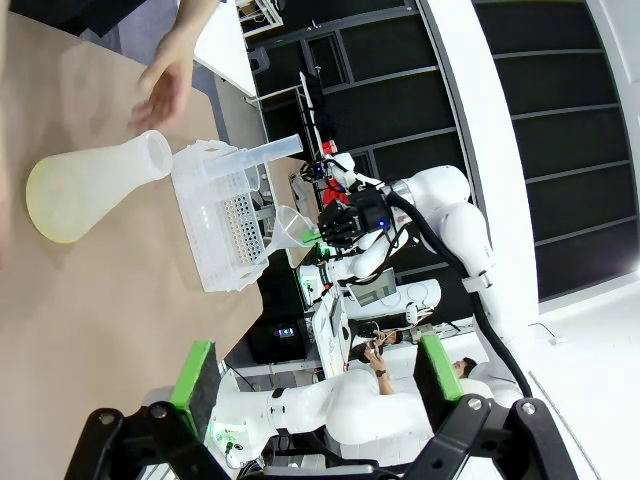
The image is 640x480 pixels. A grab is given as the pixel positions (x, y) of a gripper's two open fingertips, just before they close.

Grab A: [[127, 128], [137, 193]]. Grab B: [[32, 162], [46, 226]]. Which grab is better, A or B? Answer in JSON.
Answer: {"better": "A", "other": "misses"}

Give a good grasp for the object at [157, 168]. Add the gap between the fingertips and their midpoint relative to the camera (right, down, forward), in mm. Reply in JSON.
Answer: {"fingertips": [[126, 126], [137, 196]], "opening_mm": 85, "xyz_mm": [-209, -96, 358]}

